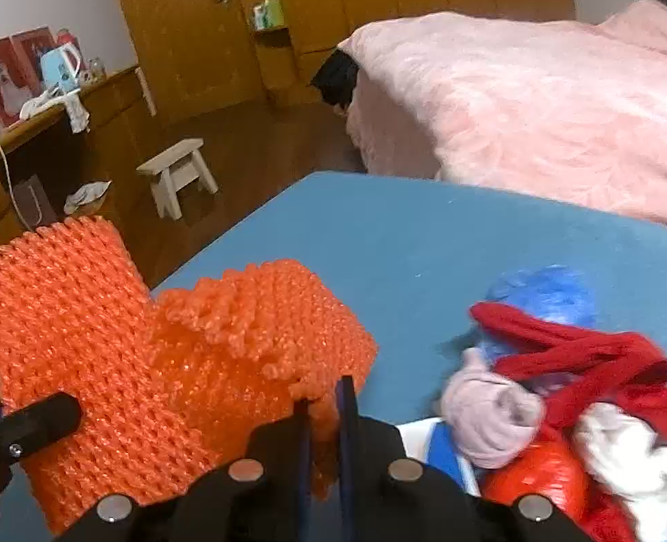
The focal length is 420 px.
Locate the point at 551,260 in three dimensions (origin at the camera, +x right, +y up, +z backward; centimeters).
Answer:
(18.6, 1.1, -32.4)

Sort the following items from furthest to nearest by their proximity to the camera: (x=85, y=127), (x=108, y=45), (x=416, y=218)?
(x=108, y=45) > (x=85, y=127) > (x=416, y=218)

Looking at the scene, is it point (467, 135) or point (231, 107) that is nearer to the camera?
point (467, 135)

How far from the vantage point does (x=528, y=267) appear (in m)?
0.323

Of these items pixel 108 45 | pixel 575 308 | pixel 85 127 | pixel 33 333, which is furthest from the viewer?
pixel 108 45

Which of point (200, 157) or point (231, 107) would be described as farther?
point (231, 107)

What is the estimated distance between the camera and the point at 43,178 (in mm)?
1252

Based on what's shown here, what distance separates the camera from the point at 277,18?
8.513 ft

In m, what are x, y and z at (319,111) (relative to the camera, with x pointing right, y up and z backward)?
(-0.090, 1.071, -2.679)

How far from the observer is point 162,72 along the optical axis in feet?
10.063

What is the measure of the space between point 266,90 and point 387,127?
236.9 cm

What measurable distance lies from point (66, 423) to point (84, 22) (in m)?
3.184

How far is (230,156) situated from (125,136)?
0.664 m

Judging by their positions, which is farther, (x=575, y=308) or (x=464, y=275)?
(x=464, y=275)

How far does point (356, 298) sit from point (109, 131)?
172.0 cm

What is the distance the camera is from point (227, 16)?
9.397ft

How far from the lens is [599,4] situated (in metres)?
2.187

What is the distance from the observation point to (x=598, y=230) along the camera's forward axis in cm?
34.2

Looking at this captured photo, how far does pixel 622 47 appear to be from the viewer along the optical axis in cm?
107.4

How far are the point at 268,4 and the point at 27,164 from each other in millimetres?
2157

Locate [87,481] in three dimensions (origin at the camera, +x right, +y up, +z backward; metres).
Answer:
(-0.101, -0.086, -0.135)

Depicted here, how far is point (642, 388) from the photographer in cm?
15.0

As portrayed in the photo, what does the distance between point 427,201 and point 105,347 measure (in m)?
0.355
